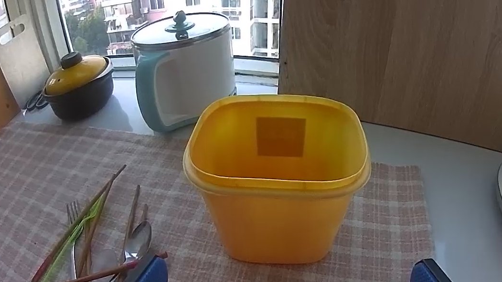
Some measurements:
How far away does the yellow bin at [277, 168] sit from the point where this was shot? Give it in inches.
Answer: 12.4 inches
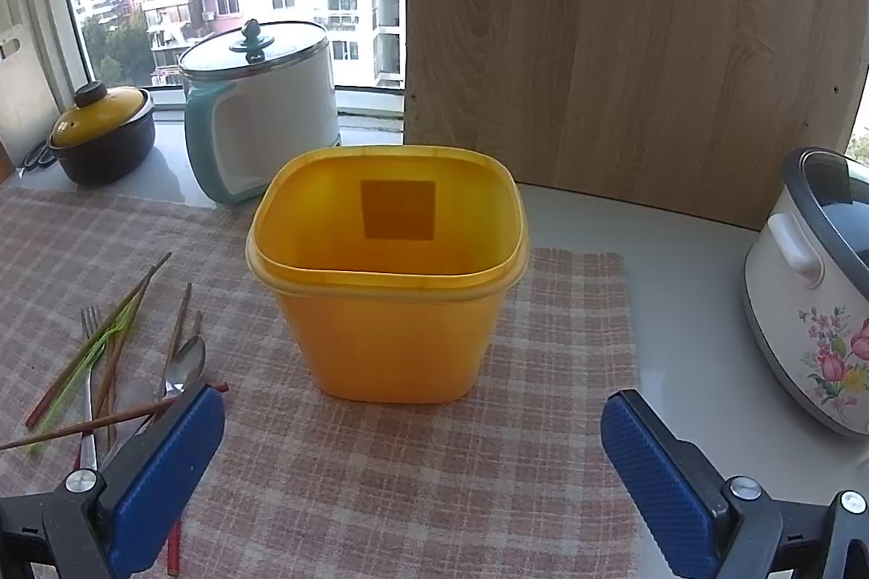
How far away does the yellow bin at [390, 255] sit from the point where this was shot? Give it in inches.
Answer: 12.6 inches
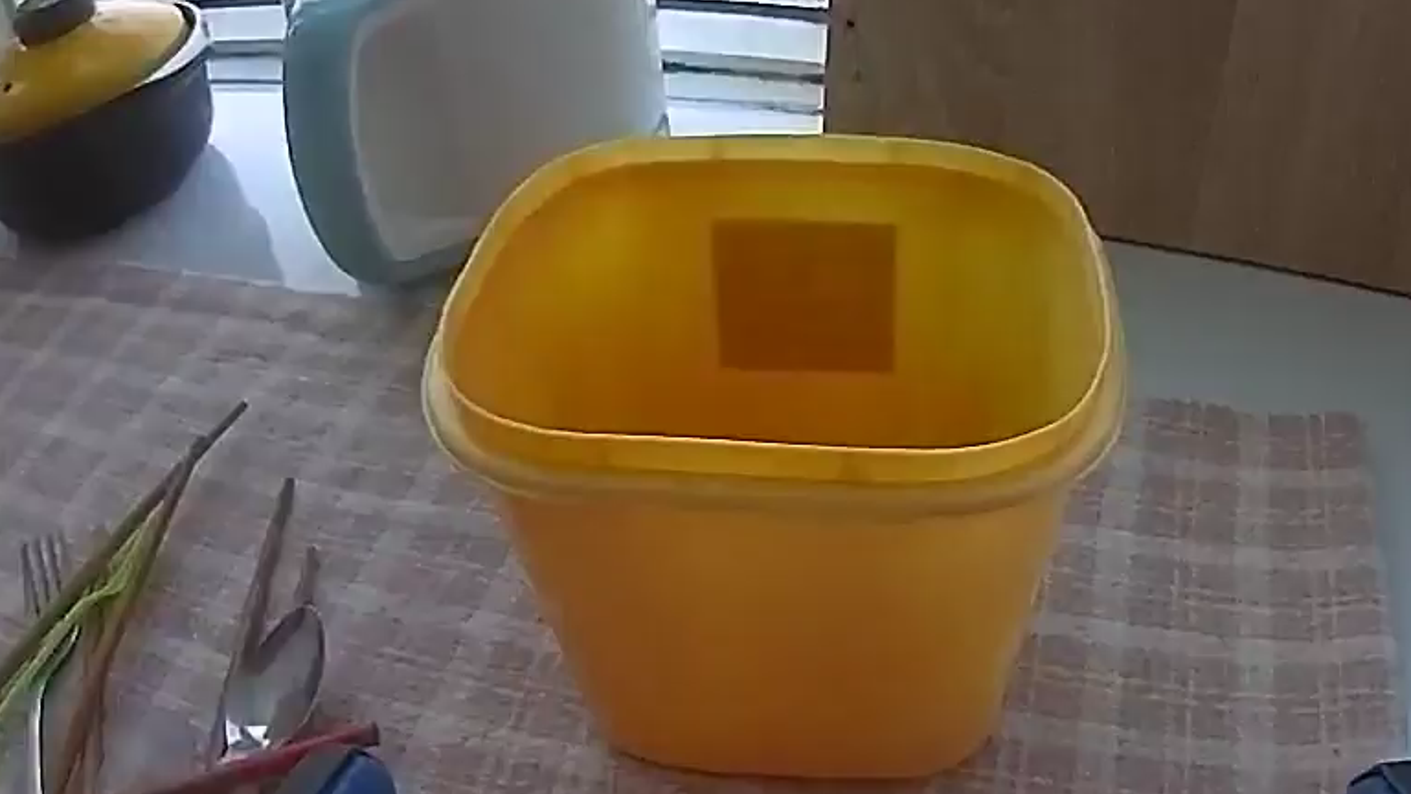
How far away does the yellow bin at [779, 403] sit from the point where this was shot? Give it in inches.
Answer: 12.5 inches
